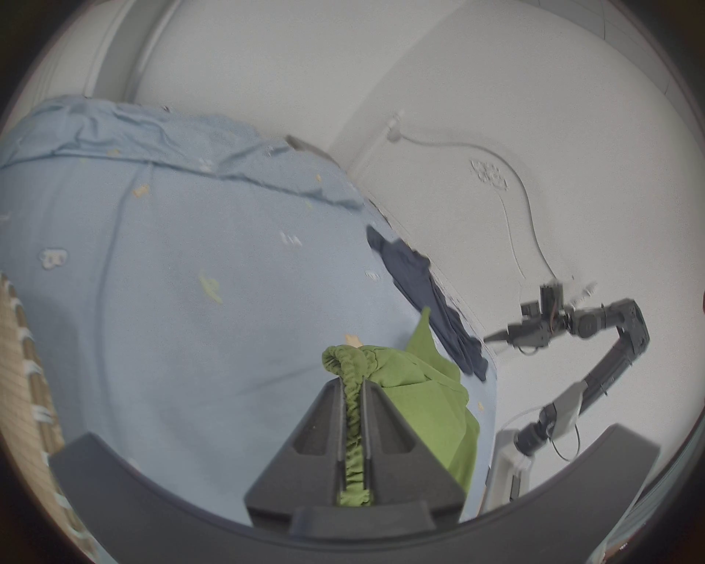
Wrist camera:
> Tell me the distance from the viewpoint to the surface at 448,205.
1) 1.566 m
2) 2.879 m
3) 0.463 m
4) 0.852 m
4)
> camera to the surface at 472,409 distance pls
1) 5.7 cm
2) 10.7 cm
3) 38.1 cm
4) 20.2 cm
3)
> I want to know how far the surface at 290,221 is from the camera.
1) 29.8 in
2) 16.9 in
2)
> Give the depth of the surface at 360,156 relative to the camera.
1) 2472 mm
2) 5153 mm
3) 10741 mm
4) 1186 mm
4)
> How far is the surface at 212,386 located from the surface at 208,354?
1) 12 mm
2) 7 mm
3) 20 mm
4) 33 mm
4)
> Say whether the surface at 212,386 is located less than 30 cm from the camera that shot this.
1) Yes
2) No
1)
